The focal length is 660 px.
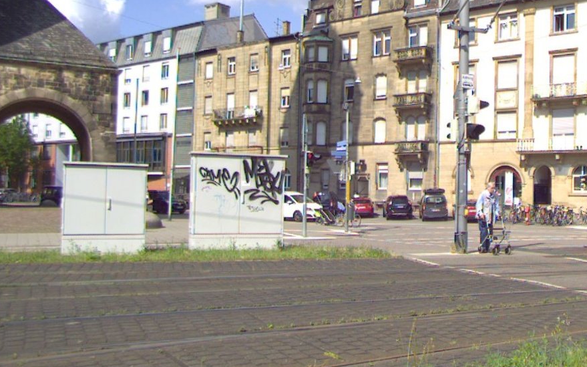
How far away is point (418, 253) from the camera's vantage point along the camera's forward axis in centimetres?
1410

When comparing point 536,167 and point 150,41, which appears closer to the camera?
point 536,167

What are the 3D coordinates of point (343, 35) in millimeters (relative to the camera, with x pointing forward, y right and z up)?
(57524, 4496, 12478)

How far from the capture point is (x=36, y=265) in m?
11.8

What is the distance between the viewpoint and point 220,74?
67.9 metres

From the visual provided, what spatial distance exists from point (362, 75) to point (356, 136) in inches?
196

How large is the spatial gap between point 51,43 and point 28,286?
24.7 meters

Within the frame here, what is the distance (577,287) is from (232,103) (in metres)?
58.7

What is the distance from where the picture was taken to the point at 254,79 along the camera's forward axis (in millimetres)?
64498

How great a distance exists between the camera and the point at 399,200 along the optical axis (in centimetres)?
4537

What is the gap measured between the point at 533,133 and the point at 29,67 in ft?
104

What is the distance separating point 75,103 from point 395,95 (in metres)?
27.6

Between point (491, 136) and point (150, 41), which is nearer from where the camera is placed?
point (491, 136)

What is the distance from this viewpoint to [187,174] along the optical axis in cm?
1448

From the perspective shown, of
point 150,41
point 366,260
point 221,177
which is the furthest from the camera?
point 150,41

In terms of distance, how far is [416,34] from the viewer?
5208 cm

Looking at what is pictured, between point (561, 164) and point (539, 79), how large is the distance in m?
6.01

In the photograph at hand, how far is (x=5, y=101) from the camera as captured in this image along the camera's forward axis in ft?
113

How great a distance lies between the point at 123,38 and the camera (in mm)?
80952

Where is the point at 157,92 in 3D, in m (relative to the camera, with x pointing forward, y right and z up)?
(76.18, -14.74, 9.77)

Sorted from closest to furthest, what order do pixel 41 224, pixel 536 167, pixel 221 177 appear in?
pixel 221 177
pixel 41 224
pixel 536 167

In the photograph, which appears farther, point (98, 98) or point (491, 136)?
point (491, 136)

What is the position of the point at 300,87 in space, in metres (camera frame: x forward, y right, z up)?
(60.73, 0.79, 8.43)
